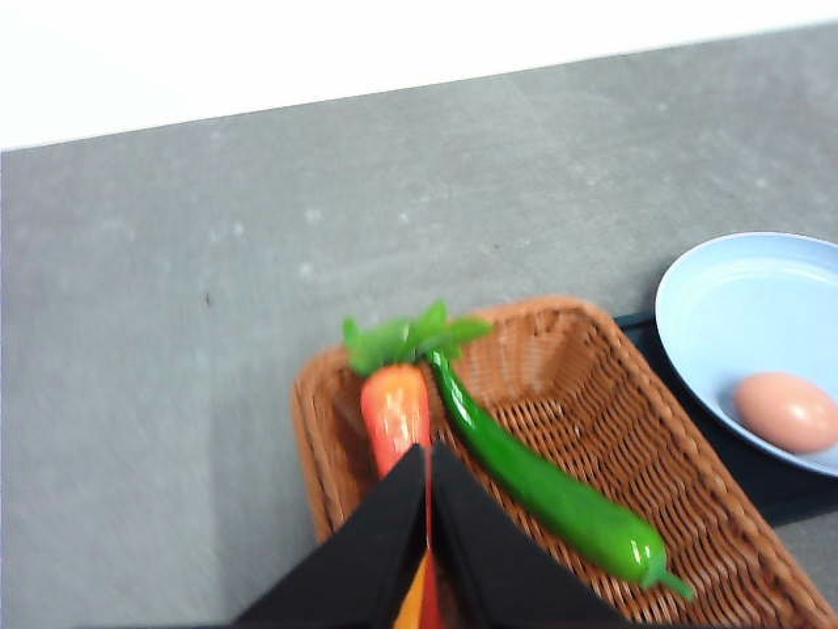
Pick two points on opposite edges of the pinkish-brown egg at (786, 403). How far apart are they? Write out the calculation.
True size ≈ 4.6 cm
Opposite edges: (786, 374), (786, 450)
Size in pixels = 450 − 374 = 76 px
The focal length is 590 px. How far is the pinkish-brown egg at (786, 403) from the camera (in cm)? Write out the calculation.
Distance from the camera = focal length × true size / size in pixels = 590 × 4.6 / 76 = 35.7 cm
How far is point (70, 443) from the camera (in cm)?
38.3
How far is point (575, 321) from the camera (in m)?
0.373
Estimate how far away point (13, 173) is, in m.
0.595
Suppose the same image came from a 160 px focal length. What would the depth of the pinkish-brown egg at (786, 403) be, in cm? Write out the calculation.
Distance from the camera = focal length × true size / size in pixels = 160 × 4.6 / 76 = 9.7 cm
